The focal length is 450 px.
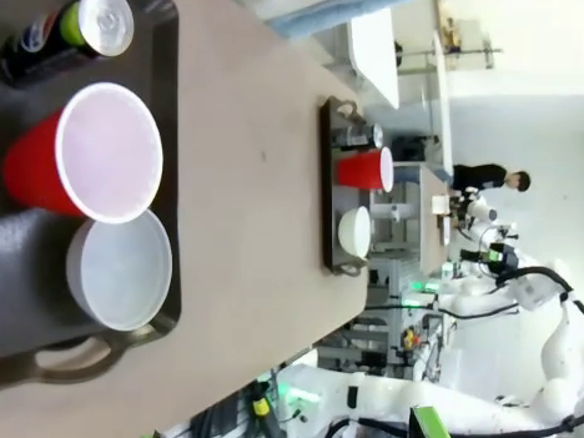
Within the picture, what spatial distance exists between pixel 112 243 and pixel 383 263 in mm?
2231

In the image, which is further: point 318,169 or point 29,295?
point 318,169

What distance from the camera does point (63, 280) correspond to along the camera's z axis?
375mm

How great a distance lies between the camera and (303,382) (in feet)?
3.597

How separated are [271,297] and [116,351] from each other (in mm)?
378

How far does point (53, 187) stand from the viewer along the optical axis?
278 mm

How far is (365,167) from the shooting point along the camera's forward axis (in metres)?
0.960

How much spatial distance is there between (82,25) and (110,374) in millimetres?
341

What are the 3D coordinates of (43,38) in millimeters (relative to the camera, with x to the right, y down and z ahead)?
(-175, -134, 274)

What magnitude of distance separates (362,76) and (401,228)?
1579 millimetres

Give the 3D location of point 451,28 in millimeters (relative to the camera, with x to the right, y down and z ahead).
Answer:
(1709, -2056, 4369)

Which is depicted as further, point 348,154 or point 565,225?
point 565,225

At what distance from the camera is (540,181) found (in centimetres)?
415.1

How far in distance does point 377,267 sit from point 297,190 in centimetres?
176.7

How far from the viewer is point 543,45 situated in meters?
3.952

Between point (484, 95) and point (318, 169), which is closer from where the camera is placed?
point (318, 169)

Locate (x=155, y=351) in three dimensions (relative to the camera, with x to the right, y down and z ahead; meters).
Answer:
(-0.160, 0.154, 0.497)

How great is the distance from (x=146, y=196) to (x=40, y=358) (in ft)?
0.585

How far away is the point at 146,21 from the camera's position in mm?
475

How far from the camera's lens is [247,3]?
0.671 m

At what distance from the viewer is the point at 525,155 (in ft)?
13.808

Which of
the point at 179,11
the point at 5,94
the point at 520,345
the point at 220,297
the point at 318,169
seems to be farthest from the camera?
the point at 520,345

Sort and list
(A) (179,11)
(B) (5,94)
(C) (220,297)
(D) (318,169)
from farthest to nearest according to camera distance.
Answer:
1. (D) (318,169)
2. (C) (220,297)
3. (A) (179,11)
4. (B) (5,94)
